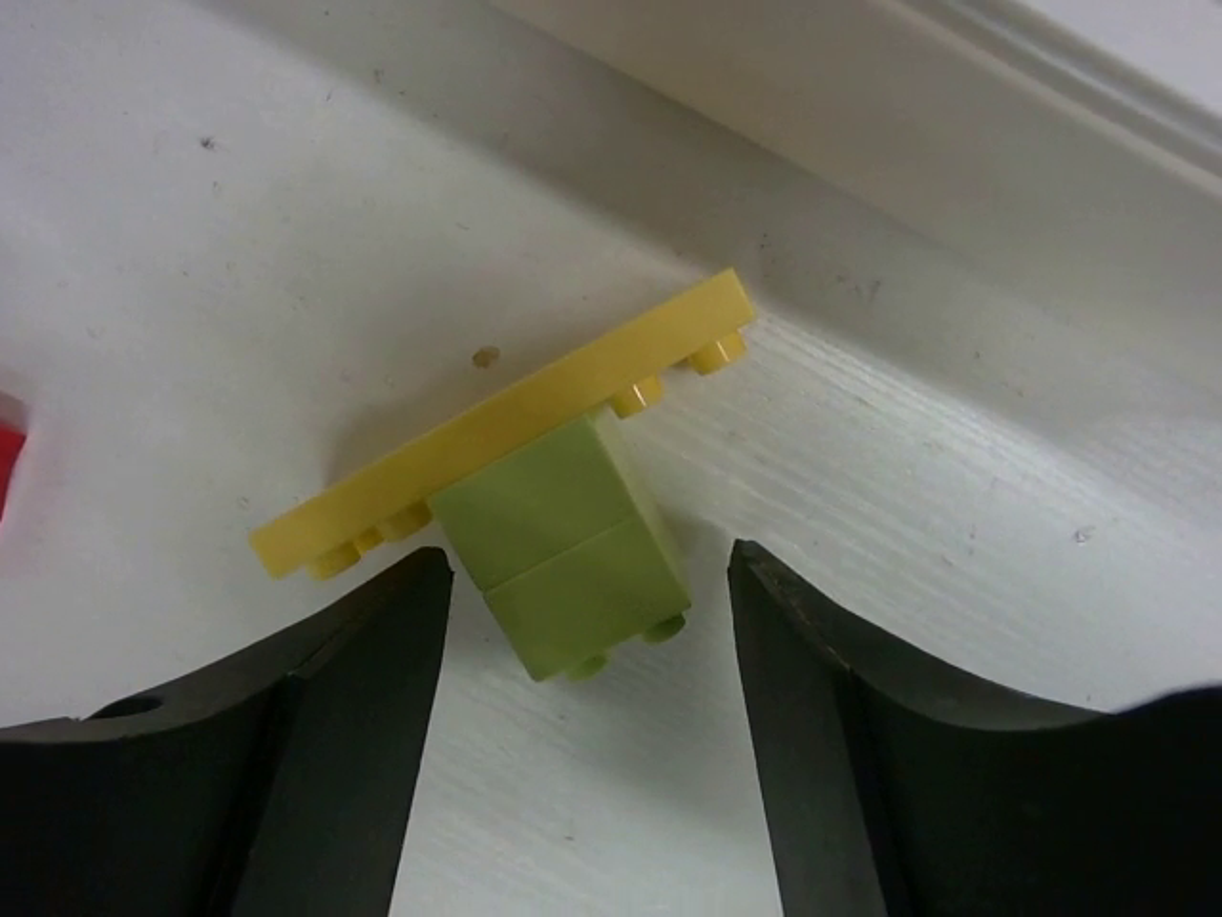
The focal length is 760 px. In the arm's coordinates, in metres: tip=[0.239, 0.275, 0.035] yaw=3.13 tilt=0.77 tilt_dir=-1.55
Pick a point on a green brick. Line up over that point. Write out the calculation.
Green brick: at (568, 539)
Going straight down, the gripper lands at: (588, 561)
Offset right in the image ≈ -0.002 m
Offset up in the image ≈ 0.009 m
Image right, in the arm's axes = (cos(yaw), sin(yaw)) = (cos(3.13), sin(3.13)) = (-1.000, 0.012)
Image up, in the arm's axes = (-sin(yaw), cos(yaw)) = (-0.012, -1.000)
Move = offset right × image right + offset up × image up = -0.002 × (-1.000, 0.012) + 0.009 × (-0.012, -1.000) = (0.002, -0.009) m
Target = tip + move = (0.239, 0.275) + (0.002, -0.009) = (0.241, 0.266) m
Distance to move = √(0.002² + (-0.009)²) = 0.009 m
Lined up before the move (within 0.02 m)? 0.009 < 0.02, so yes
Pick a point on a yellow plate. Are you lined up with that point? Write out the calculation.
Yellow plate: at (493, 421)
Going straight down, the gripper lands at: (588, 561)
Offset right in the image ≈ -0.013 m
Offset up in the image ≈ 0.029 m
Image right, in the arm's axes = (cos(yaw), sin(yaw)) = (cos(3.13), sin(3.13)) = (-1.000, 0.012)
Image up, in the arm's axes = (-sin(yaw), cos(yaw)) = (-0.012, -1.000)
Move = offset right × image right + offset up × image up = -0.013 × (-1.000, 0.012) + 0.029 × (-0.012, -1.000) = (0.013, -0.029) m
Target = tip + move = (0.239, 0.275) + (0.013, -0.029) = (0.252, 0.246) m
Distance to move = √(0.013² + (-0.029)²) = 0.032 m
Lined up (within 0.02 m)? 0.032 ≥ 0.02, so no
